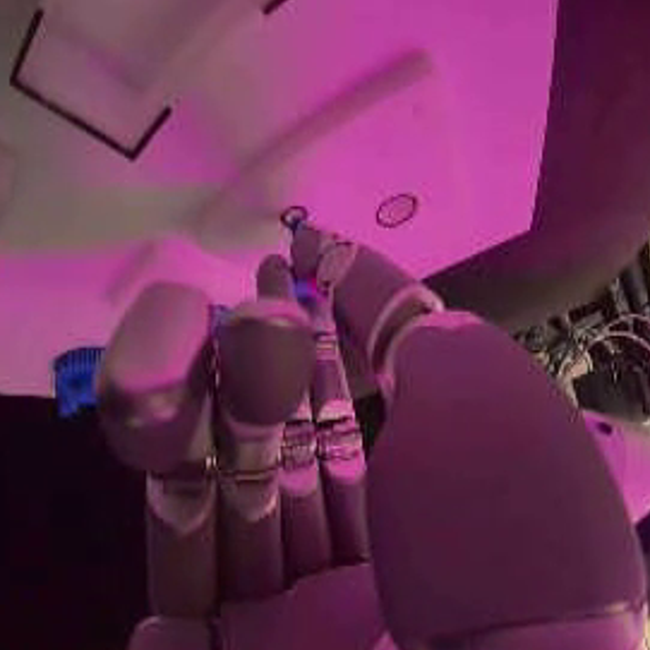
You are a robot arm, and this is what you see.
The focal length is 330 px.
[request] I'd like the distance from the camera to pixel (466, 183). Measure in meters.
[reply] Maybe 0.157 m.
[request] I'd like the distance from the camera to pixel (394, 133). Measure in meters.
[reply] Maybe 0.122 m.
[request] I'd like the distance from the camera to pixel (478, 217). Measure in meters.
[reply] Maybe 0.187 m.
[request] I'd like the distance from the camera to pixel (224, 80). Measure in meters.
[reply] Maybe 0.090 m.
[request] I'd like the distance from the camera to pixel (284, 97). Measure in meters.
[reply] Maybe 0.100 m.
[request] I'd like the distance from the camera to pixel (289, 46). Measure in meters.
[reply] Maybe 0.086 m.
